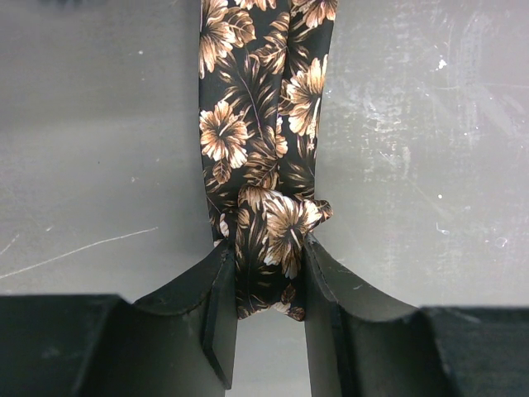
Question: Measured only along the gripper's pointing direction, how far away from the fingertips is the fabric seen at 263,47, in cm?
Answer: Around 4.1cm forward.

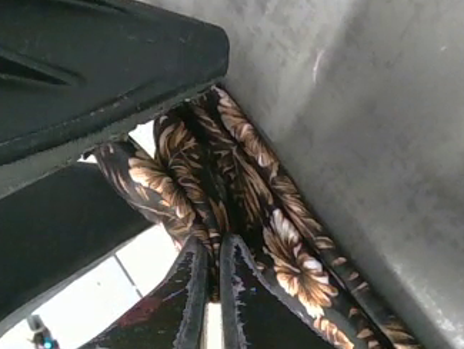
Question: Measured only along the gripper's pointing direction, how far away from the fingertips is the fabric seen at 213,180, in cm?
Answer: Around 1.1cm forward.

